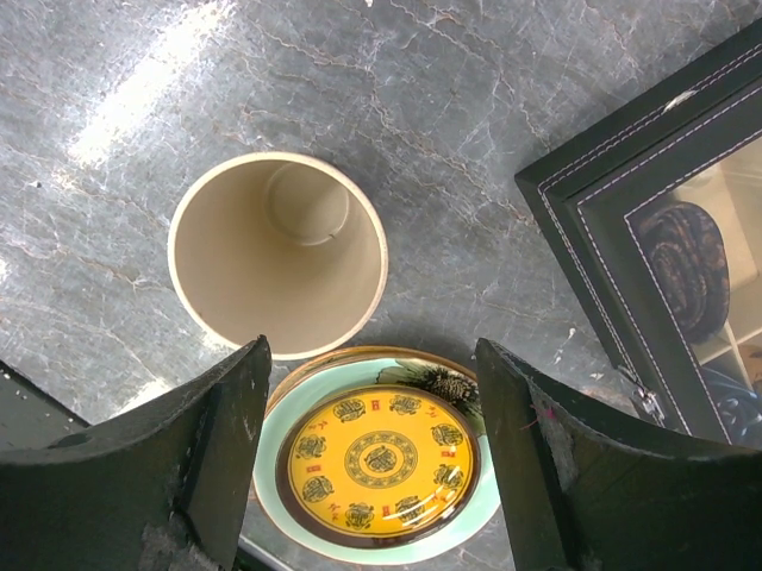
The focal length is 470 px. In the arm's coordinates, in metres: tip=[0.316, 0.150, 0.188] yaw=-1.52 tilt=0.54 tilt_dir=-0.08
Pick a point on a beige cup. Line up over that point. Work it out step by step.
Beige cup: at (279, 255)
Spot straight below the gripper: (364, 293)
Gap right in the picture ≈ -0.047 m
Gap up in the picture ≈ -0.006 m (measured in the arm's xy plane; from this camera angle, the point appears above the landing spot)
Picture right, in the arm's axes = (cos(yaw), sin(yaw)) = (cos(-1.52), sin(-1.52)) = (0.051, -0.999)
Picture up, in the arm's axes = (-sin(yaw), cos(yaw)) = (0.999, 0.051)
Move = gap right × picture right + gap up × picture up = -0.047 × (0.051, -0.999) + (-0.006) × (0.999, 0.051) = (-0.008, 0.047) m
New position = tip + move = (0.316, 0.150) + (-0.008, 0.047) = (0.308, 0.197) m
Distance to move = √((-0.008)² + 0.047²) = 0.048 m
Lined up before moving (within 0.02 m)? 0.048 ≥ 0.02, so no
